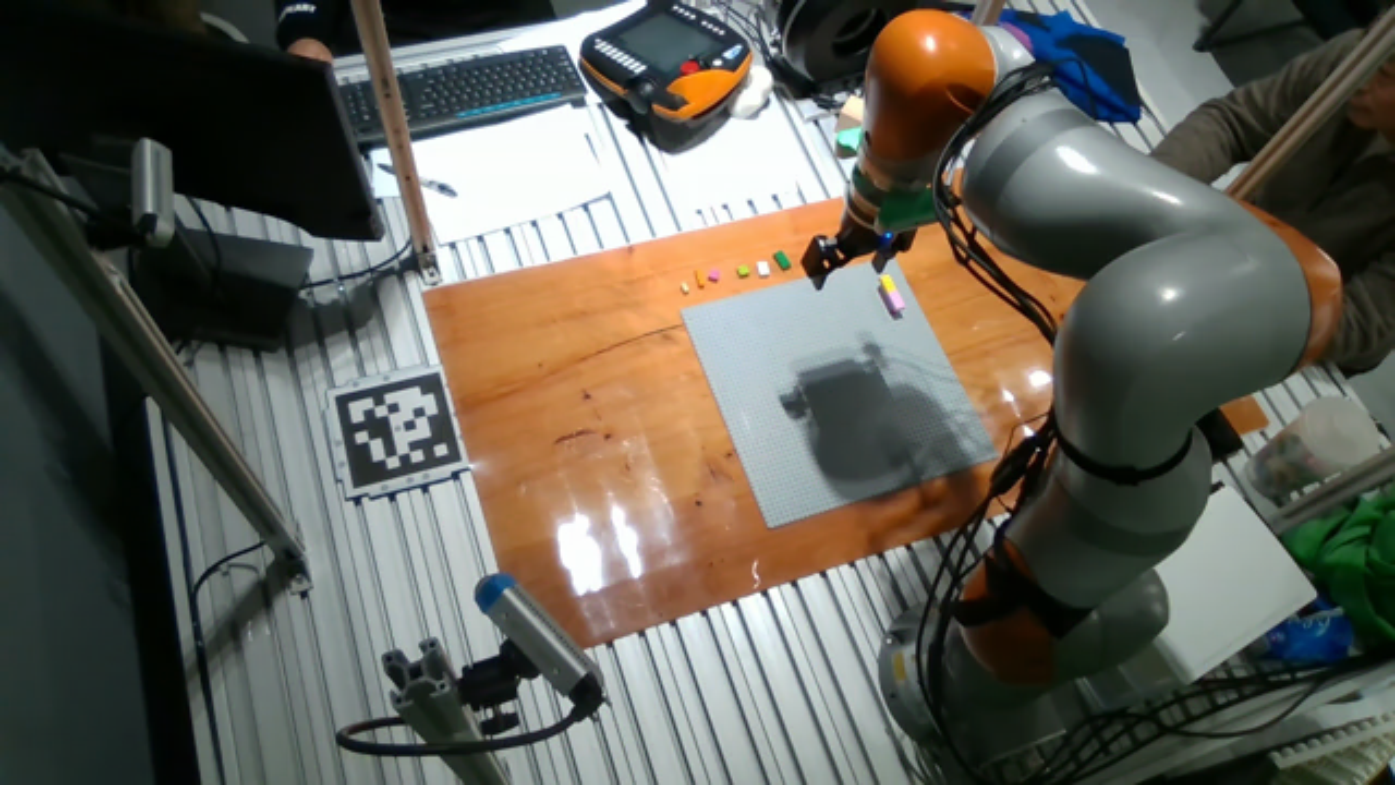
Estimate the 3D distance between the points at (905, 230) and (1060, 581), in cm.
53.6
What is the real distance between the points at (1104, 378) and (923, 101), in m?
0.372
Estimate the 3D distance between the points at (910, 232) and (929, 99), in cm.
32.0
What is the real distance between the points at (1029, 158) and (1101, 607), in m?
0.408
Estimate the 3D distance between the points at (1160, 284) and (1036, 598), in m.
0.339
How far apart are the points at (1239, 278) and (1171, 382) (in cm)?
9.0
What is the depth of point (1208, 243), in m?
0.736
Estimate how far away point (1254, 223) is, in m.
0.752
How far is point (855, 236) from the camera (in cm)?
121.1
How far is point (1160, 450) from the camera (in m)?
0.757
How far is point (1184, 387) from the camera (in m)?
0.705
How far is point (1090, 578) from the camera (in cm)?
88.1
